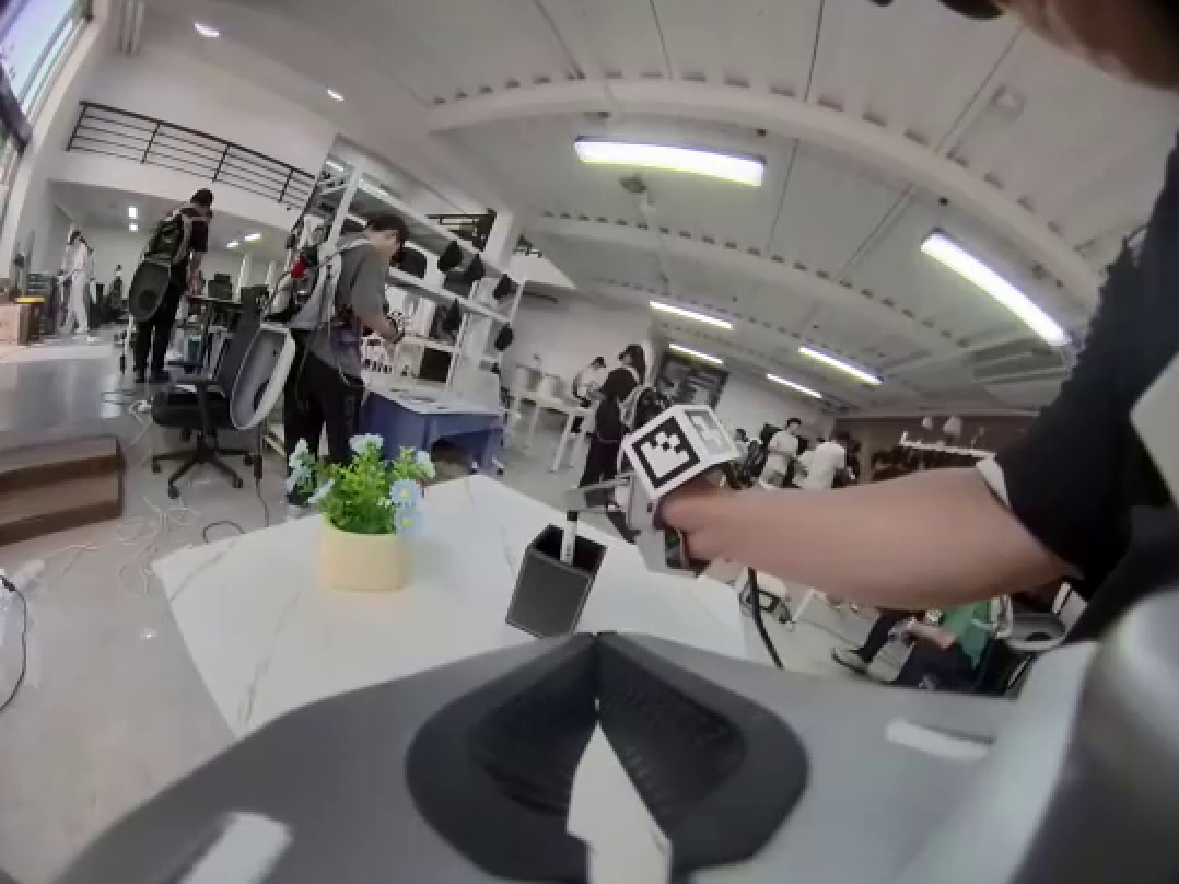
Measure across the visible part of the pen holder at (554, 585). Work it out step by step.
Physical span: about 8.2 cm
Edges: (520, 569), (584, 596)
Span in the image = sqrt((584 - 520)^2 + (596 - 569)^2) = 69 px
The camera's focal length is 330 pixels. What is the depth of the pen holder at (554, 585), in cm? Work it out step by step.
Distance from the camera = focal length * physical span / span in the image = 330 * 8.2 / 69 = 39.2 cm
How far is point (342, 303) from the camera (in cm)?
121.0
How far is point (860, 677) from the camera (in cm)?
156.6
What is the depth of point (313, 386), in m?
1.299
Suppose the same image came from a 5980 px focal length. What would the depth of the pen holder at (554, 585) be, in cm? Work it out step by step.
Distance from the camera = focal length * physical span / span in the image = 5980 * 8.2 / 69 = 710.7 cm
